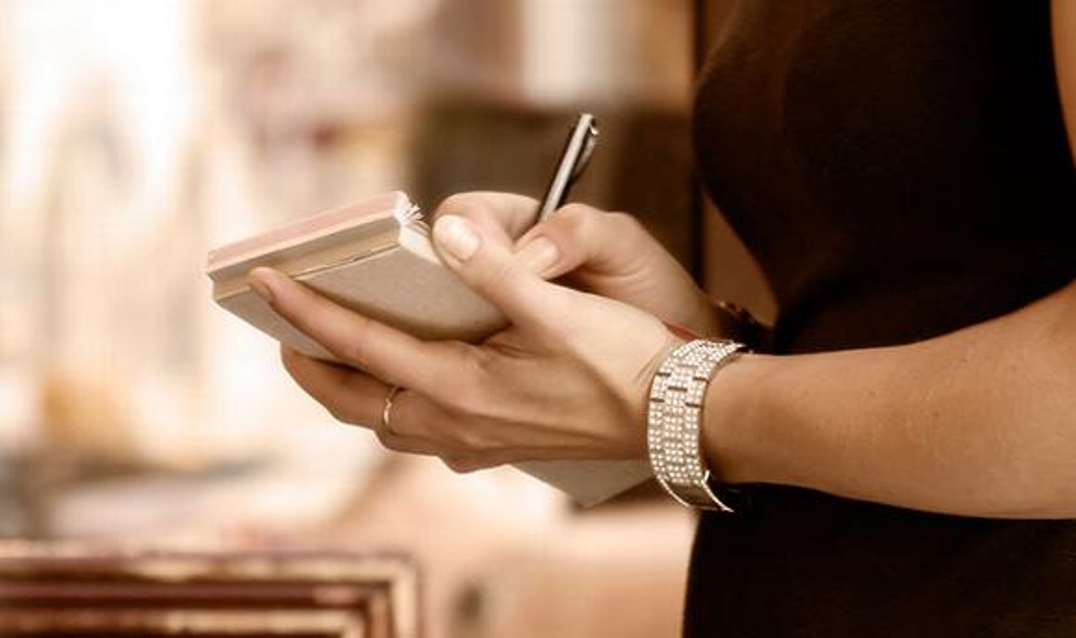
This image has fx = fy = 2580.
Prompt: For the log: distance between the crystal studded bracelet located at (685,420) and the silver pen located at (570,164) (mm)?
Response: 155

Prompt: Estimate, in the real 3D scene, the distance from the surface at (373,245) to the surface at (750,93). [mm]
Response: 170

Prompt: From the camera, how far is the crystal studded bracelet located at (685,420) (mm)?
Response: 918

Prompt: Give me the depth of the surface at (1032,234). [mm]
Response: 898

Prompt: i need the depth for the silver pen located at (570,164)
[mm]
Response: 1032

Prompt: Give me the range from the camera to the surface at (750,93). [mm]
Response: 995

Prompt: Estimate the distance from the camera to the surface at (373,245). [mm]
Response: 921

